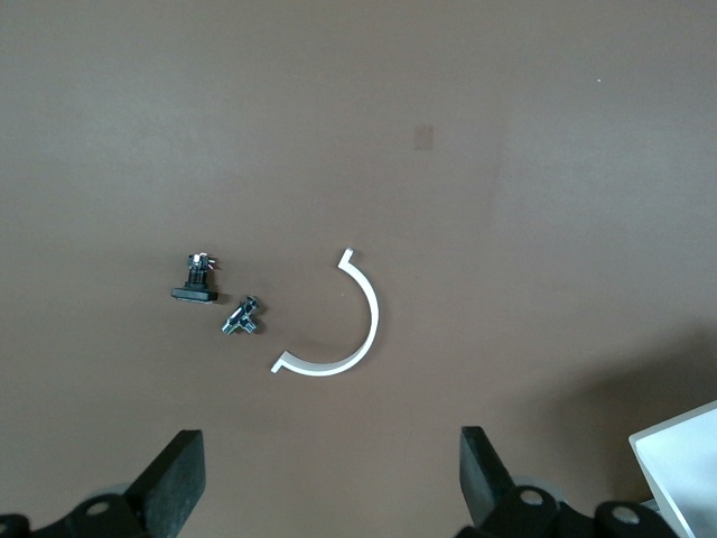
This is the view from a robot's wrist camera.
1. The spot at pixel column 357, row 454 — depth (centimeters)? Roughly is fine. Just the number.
61
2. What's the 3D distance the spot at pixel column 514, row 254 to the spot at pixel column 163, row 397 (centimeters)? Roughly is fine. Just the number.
53
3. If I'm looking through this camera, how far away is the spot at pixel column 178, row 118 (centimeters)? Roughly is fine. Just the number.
56
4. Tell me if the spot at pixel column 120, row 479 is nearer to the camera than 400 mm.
no
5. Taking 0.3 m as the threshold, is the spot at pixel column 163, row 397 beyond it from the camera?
yes
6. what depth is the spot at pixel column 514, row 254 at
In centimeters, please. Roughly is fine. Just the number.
55
